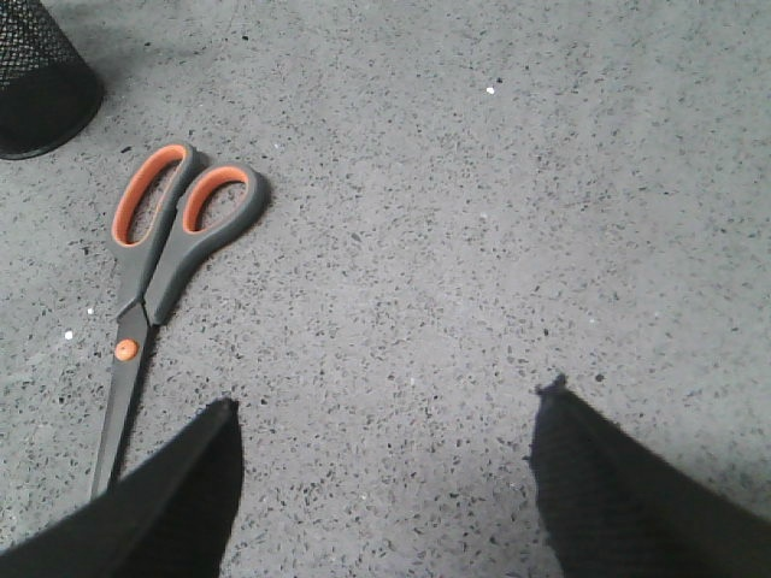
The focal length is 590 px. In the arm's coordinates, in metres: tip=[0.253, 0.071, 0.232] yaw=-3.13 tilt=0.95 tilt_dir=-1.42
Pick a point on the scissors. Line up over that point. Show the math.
Scissors: at (159, 264)
Going straight down, the gripper lands at: (459, 538)
Offset right in the image: about -0.133 m
Offset up in the image: about 0.129 m
Image right, in the arm's axes = (cos(yaw), sin(yaw)) = (cos(-3.13), sin(-3.13)) = (-1.000, -0.012)
Image up, in the arm's axes = (-sin(yaw), cos(yaw)) = (0.012, -1.000)
Move = offset right * image right + offset up * image up = -0.133 * (-1.000, -0.012) + 0.129 * (0.012, -1.000) = (0.135, -0.127) m
New position = tip + move = (0.253, 0.071) + (0.135, -0.127) = (0.388, -0.056) m
Distance to move = sqrt(0.135^2 + (-0.127)^2) = 0.185 m
Lined up before moving (within 0.02 m)? 0.185 >= 0.02, so no
